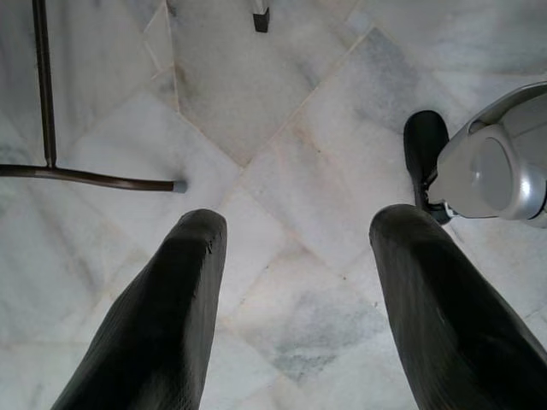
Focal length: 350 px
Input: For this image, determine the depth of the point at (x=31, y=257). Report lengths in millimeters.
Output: Relative to the camera, the point at (x=31, y=257) sits at a depth of 826 mm.
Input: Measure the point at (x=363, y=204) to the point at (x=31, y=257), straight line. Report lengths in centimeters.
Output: The real-world distance between the point at (x=363, y=204) and the point at (x=31, y=257) is approximately 78.6 cm.
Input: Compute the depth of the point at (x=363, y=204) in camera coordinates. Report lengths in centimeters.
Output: The point at (x=363, y=204) is at a depth of 61.5 cm.
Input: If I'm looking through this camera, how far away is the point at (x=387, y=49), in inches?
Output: The camera is separated from the point at (x=387, y=49) by 22.0 in.
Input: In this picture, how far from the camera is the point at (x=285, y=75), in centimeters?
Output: From where the picture was taken, the point at (x=285, y=75) is about 59.8 cm away.
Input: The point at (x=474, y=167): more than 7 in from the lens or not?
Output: Yes
